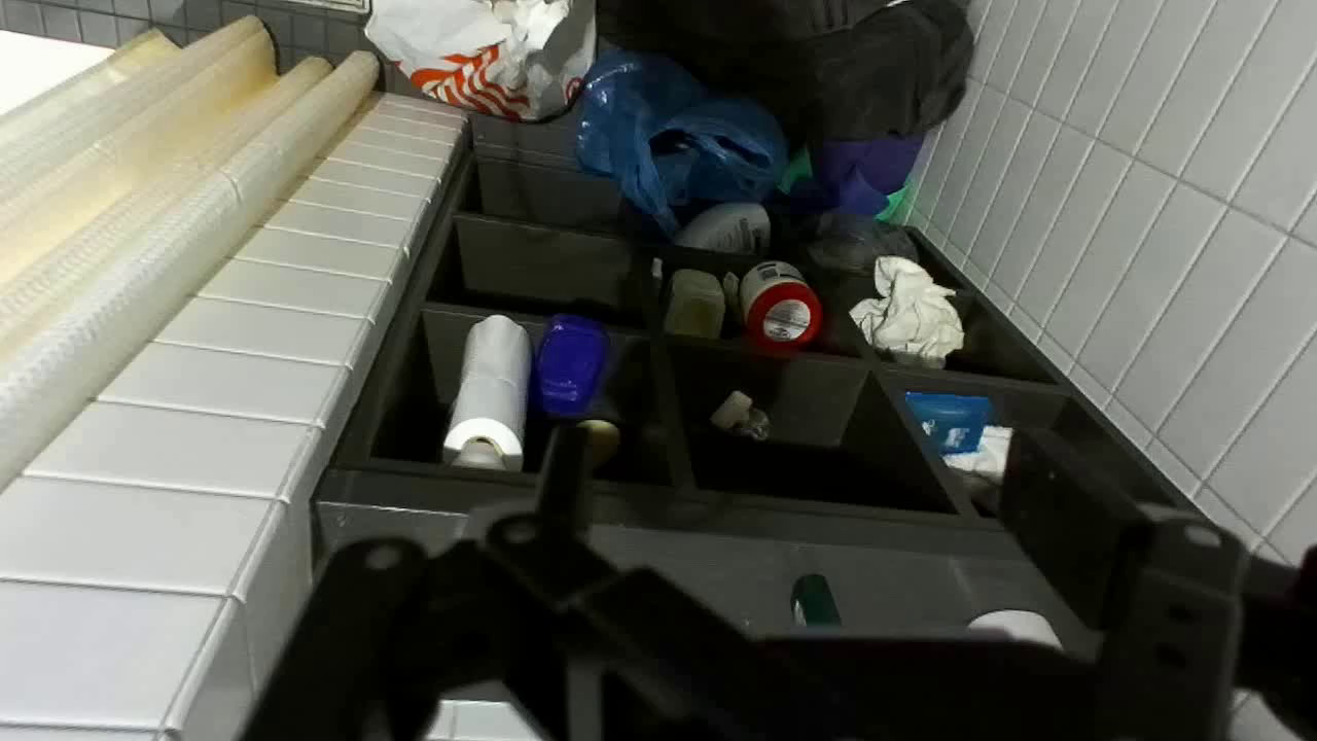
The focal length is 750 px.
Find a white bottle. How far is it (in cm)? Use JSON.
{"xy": [492, 386], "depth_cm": 66.3}
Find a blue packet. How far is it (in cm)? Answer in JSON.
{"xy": [949, 419], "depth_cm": 85.1}
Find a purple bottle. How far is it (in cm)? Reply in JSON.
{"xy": [572, 365], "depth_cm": 77.4}
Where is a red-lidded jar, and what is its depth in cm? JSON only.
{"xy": [782, 309], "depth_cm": 97.3}
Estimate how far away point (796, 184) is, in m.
1.351
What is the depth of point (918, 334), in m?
1.036
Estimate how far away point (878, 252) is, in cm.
117.1
